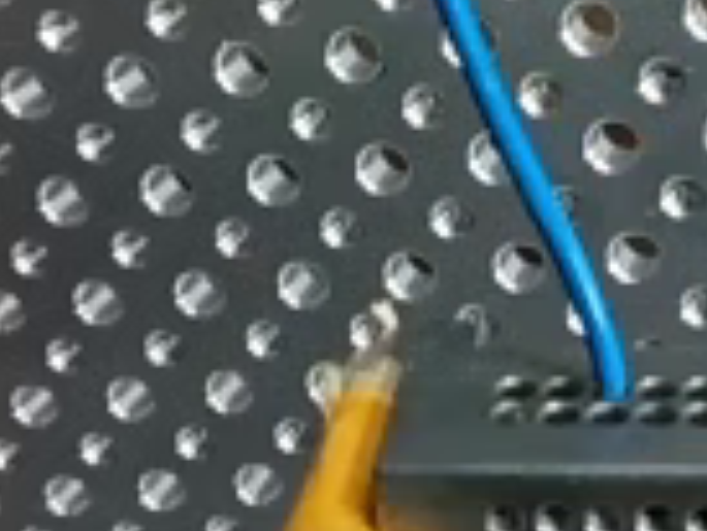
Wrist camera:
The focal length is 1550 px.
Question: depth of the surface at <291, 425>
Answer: 0.294 meters

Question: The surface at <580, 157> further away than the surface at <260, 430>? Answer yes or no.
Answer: no

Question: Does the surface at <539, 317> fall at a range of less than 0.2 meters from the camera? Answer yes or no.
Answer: no

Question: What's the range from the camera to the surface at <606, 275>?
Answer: 0.257 meters

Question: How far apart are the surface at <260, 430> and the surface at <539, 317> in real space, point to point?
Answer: 0.061 meters

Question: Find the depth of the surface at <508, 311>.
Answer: 0.266 meters

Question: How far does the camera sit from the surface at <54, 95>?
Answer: 0.279 meters

